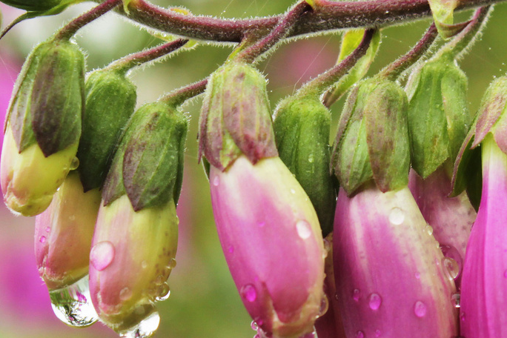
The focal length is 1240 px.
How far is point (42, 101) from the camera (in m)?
0.12
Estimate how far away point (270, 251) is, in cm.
11.3
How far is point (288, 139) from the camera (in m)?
0.12
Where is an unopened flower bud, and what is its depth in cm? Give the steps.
Location: (42, 127)
Edges: (23, 214), (61, 41)
Span in pixels = √((61 - 23)² + (214 - 41)²) = 177 px
Real span ≈ 1.7 cm
Depth = focal length · real span / span in pixels = 1240 · 1.7 / 177 = 11.9 cm
